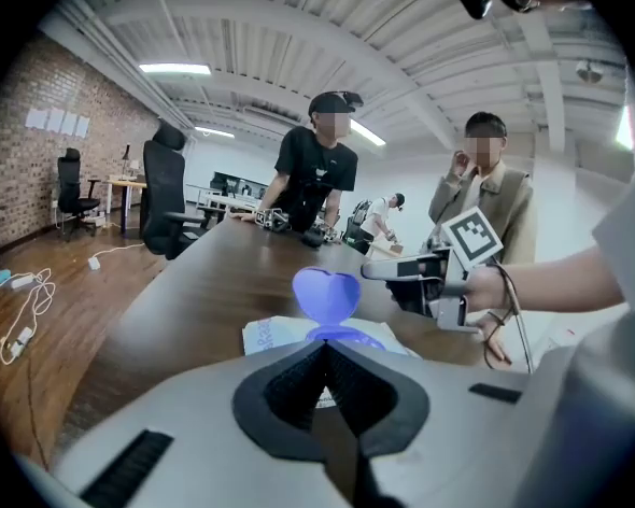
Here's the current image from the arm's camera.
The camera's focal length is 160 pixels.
The camera is separated from the spot at 209,332 by 16.3 centimeters.
Looking through the camera, the spot at 405,121 is about 212.0 centimeters away.
Measured from the camera, the closer of the spot at 432,180 and the spot at 335,113 is the spot at 335,113.
Comparing how far the spot at 228,319 and the spot at 447,151 are from the camera, the nearer is the spot at 228,319.
The spot at 217,256 appears at a camera distance of 34.6 centimeters.
